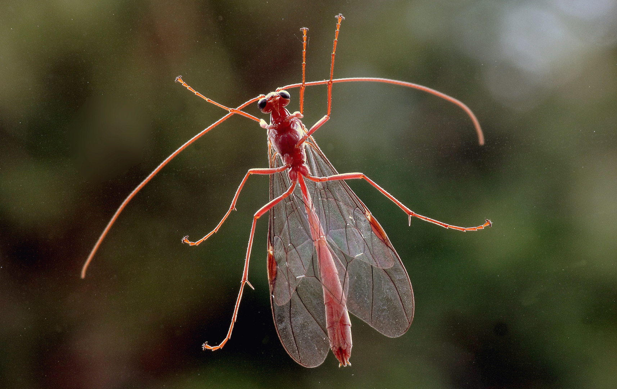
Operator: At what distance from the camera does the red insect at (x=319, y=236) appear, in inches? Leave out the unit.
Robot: 1.0
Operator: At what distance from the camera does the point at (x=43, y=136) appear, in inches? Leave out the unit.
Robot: 1.3
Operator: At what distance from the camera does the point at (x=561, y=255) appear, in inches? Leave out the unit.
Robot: 1.3
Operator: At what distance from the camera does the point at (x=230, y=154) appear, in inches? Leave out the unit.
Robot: 1.4
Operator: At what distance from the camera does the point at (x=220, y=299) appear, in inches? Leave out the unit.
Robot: 1.4
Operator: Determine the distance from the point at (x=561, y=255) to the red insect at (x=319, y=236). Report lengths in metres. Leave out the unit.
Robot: 0.022
